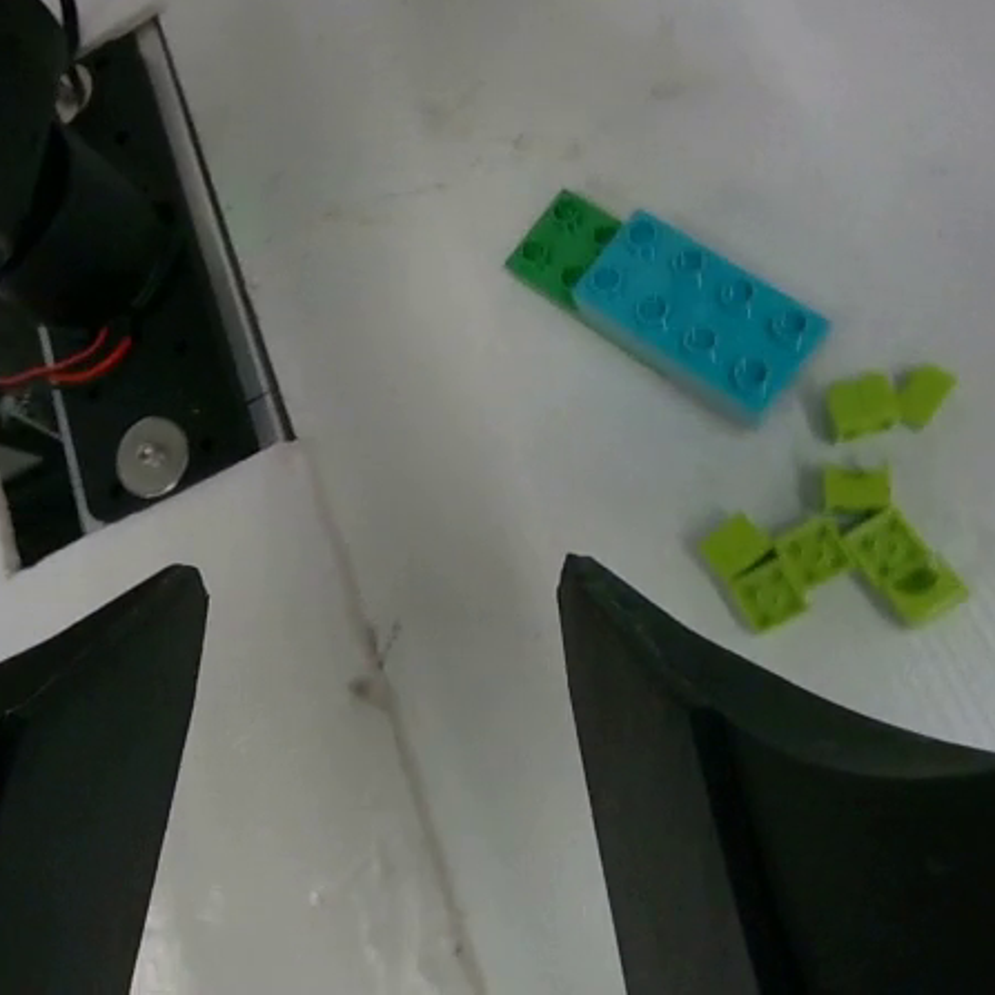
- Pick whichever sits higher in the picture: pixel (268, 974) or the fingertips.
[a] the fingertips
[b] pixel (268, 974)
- a
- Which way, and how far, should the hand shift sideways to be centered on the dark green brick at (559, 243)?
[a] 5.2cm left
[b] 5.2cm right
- b
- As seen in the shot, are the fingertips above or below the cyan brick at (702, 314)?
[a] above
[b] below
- b
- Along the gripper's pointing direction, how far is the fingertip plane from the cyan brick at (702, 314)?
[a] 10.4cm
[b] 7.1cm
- a
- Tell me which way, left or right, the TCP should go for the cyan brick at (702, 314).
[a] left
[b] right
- b
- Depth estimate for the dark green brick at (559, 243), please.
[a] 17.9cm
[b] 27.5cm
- b
